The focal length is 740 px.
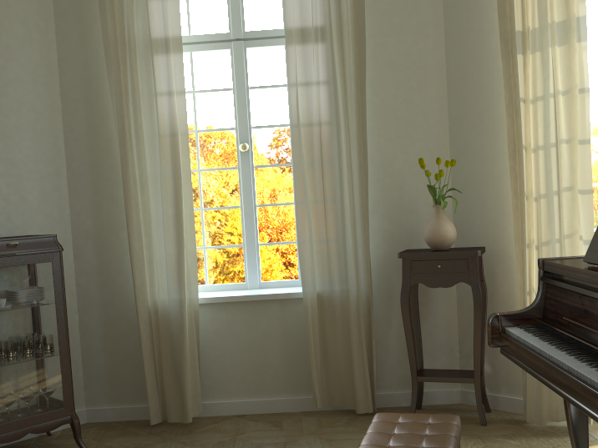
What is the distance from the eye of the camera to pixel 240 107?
547cm

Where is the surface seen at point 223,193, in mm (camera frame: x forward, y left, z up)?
(5517, 565, 230)

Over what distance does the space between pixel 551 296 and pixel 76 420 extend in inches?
116

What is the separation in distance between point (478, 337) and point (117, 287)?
249 cm

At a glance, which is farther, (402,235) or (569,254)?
(402,235)

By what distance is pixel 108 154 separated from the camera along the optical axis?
518 cm

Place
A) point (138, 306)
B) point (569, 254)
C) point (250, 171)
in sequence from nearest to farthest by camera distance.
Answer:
point (569, 254)
point (138, 306)
point (250, 171)

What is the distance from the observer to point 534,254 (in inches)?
182

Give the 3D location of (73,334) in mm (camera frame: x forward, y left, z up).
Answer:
(5180, 1608, -784)

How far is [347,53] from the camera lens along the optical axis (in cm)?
501

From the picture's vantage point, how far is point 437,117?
5.20 m

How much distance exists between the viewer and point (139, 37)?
5.02 meters

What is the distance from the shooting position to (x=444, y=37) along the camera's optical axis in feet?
17.0

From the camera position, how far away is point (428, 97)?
520cm

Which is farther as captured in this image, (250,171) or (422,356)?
(250,171)

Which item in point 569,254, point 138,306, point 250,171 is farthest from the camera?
point 250,171

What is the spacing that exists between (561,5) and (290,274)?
2.54 m

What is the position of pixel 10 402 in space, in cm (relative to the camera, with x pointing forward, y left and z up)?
(428, 171, -106)

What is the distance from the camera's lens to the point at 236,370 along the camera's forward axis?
524 centimetres

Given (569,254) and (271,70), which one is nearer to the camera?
(569,254)

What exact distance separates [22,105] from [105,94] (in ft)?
1.84

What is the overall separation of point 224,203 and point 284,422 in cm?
166

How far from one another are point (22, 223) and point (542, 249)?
3.37 meters
